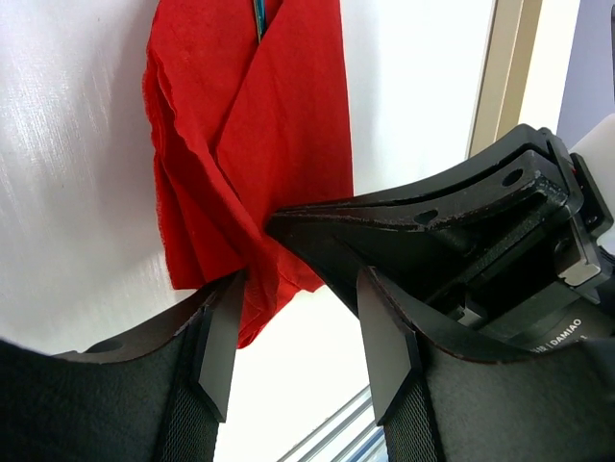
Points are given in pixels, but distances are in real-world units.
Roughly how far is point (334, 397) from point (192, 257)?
18.3cm

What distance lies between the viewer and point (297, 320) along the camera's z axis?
0.227 metres

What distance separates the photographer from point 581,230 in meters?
0.118

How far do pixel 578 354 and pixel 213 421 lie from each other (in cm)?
9.2

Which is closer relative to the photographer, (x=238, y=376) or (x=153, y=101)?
(x=153, y=101)

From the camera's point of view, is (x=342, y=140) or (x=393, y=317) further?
(x=342, y=140)

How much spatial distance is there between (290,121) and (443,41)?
158mm

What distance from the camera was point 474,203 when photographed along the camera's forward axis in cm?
13.4

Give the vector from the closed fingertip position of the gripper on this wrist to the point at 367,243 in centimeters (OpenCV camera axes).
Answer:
(2.9, -1.4, 1.8)

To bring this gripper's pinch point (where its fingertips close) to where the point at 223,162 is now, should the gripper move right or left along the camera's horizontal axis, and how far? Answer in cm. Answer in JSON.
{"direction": "left", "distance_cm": 3.3}

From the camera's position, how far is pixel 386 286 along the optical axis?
4.83 inches

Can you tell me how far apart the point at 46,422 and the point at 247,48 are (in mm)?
154

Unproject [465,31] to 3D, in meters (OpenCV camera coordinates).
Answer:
(0.119, -0.152, 0.282)

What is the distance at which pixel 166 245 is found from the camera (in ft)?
0.457

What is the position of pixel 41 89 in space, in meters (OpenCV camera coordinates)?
(-0.084, -0.045, 0.117)

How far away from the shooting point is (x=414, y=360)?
0.257ft

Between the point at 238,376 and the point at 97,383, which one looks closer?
the point at 97,383

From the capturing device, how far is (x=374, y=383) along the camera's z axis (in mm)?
120

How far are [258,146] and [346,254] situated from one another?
0.210 ft

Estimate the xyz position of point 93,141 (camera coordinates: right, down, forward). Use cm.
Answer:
(-7.5, -3.2, 13.1)

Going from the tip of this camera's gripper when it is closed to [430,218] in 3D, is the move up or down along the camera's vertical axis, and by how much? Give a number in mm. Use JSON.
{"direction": "up", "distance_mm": 24}

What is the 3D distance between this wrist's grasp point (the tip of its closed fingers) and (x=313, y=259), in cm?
3.9

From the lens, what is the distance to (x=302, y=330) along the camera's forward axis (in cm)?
23.2

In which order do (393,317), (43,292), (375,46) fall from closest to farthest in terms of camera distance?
(393,317), (43,292), (375,46)

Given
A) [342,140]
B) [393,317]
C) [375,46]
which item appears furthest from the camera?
[375,46]

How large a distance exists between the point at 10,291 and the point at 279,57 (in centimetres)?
13.7

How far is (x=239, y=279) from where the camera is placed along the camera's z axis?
14.1 centimetres
